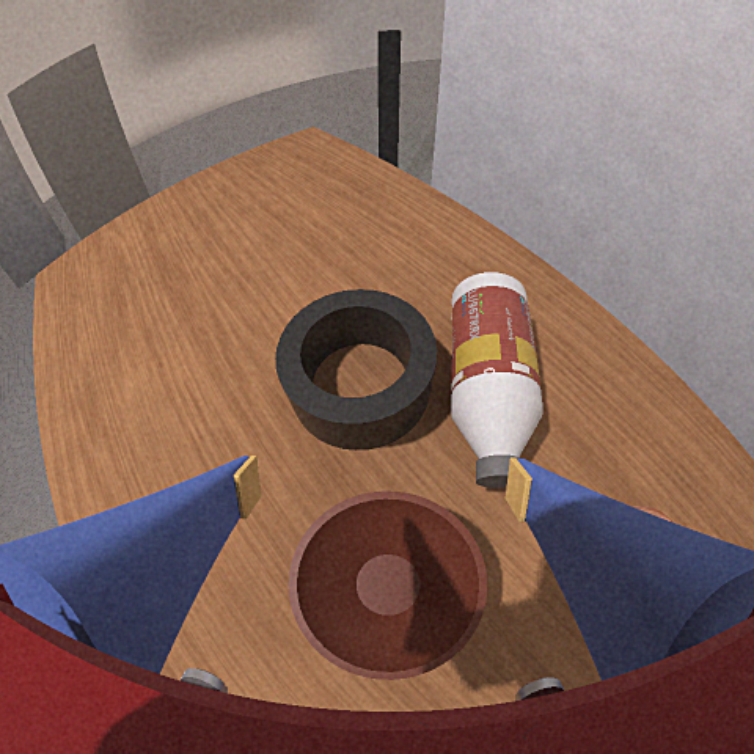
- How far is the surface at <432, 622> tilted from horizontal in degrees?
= 51
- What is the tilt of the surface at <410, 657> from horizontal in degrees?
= 58
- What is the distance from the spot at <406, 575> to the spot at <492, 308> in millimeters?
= 189
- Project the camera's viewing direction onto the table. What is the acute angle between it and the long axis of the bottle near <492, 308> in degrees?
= 9
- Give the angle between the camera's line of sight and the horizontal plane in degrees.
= 59
